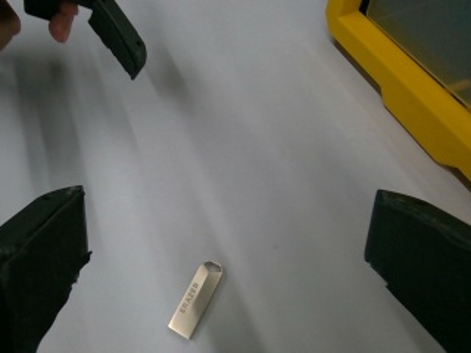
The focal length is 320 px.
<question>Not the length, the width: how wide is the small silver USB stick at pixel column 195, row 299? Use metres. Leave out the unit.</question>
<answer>0.013</answer>
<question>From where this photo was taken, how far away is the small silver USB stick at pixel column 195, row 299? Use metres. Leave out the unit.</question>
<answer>0.158</answer>
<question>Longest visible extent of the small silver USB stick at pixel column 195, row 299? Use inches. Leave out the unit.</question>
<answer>1.5</answer>
